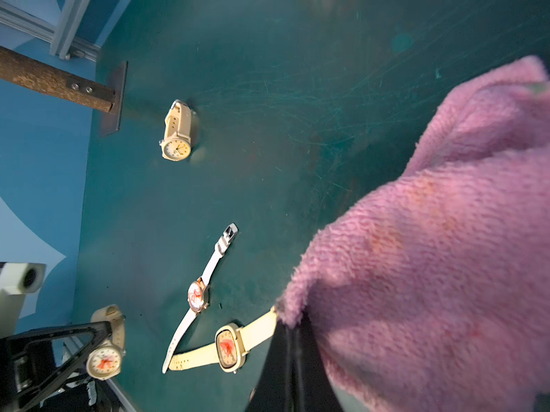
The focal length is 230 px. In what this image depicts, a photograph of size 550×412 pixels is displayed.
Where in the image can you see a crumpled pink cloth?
[457, 250]

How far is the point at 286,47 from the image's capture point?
208 millimetres

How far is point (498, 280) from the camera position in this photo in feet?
0.259

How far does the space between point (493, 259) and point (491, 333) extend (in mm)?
25

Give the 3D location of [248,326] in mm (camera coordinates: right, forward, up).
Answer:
(-22, 209, -97)

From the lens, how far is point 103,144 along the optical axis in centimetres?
58.6

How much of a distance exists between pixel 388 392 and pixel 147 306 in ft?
1.150

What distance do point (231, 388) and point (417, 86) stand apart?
27.0 centimetres

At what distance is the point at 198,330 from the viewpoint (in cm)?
26.1

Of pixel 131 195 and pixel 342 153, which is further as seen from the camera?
pixel 131 195

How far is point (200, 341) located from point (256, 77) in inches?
10.43

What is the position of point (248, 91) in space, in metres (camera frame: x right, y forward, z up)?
(-0.027, 0.239, 0.112)

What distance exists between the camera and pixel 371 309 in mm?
88

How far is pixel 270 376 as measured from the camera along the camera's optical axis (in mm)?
71

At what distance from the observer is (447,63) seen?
12.4 cm

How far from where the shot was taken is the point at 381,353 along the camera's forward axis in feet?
0.286

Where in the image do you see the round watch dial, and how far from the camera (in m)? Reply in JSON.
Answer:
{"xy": [103, 362], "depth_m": 0.273}

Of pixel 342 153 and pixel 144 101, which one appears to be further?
pixel 144 101

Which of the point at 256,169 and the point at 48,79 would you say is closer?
the point at 256,169
